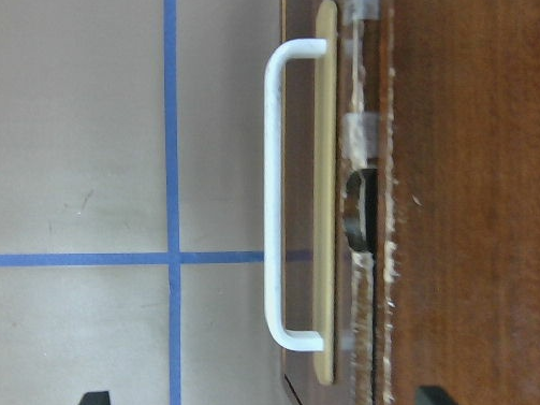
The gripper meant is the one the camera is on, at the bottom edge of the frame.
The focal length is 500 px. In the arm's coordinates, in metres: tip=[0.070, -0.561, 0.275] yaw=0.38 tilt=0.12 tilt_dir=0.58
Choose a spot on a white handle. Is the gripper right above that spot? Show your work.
White handle: pixel (302, 47)
Spot straight below the gripper: (200, 261)
Gap right in the image ≈ 0.045 m
Gap up in the image ≈ 0.137 m
Image right, in the arm's axes = (cos(yaw), sin(yaw)) = (cos(0.38), sin(0.38)) = (0.929, 0.371)
Image up, in the arm's axes = (-sin(yaw), cos(yaw)) = (-0.371, 0.929)
Move = gap right * image right + gap up * image up = 0.045 * (0.929, 0.371) + 0.137 * (-0.371, 0.929) = (-0.009, 0.144) m
New position = tip + move = (0.070, -0.561) + (-0.009, 0.144) = (0.061, -0.417) m
Distance to move = sqrt((-0.009)^2 + 0.144^2) = 0.144 m
Lined up (within 0.02 m)? 0.144 >= 0.02, so no
